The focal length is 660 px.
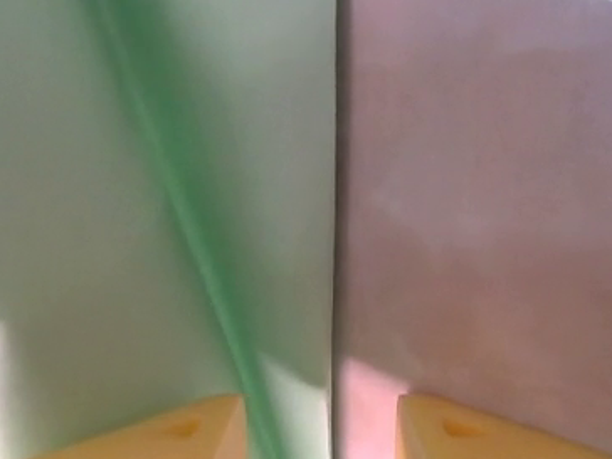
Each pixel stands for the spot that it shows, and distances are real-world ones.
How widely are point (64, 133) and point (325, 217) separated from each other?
0.034 m

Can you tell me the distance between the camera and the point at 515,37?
0.203 feet

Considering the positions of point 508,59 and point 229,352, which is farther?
point 229,352

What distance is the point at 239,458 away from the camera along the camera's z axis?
0.089m

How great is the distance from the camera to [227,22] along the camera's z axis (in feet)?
0.249

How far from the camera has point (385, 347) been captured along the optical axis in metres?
0.093

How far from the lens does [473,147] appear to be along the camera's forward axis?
0.230 ft

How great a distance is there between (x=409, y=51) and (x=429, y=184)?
1.5 centimetres

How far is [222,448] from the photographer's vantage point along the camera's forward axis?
0.254 ft

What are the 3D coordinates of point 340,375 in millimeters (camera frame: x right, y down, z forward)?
(5, 22, 103)

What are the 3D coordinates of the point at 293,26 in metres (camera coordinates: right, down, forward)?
(-0.001, -0.024, 0.076)

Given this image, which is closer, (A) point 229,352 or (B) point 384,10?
(B) point 384,10

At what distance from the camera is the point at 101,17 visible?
0.076 m

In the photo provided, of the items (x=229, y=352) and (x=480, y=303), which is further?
(x=229, y=352)

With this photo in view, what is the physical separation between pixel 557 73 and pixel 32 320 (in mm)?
66

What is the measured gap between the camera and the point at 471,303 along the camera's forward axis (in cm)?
7.8

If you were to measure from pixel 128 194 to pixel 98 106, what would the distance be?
1.2 cm

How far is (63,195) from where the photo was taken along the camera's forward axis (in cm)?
7.8

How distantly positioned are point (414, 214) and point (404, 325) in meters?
0.017

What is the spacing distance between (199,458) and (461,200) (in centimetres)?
4.0

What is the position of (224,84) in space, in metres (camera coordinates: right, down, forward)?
(-0.010, -0.018, 0.080)
